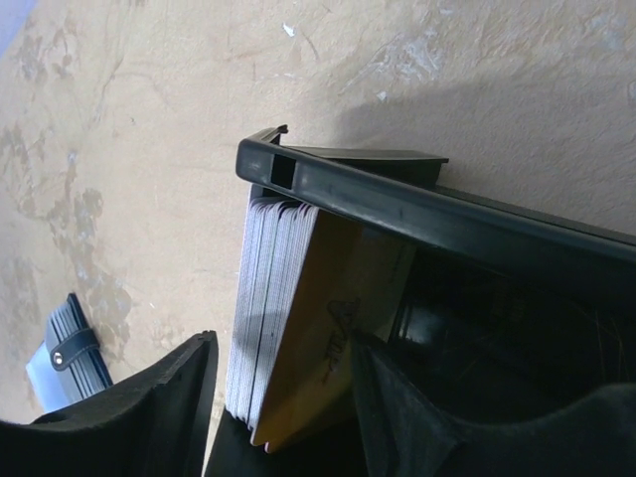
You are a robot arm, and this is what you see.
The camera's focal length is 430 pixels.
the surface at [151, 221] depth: 28.6 cm
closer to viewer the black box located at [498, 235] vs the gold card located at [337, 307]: the black box
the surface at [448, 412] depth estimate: 7.2 cm
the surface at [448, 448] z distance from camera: 5.7 cm
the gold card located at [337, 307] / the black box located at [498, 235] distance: 6.5 cm
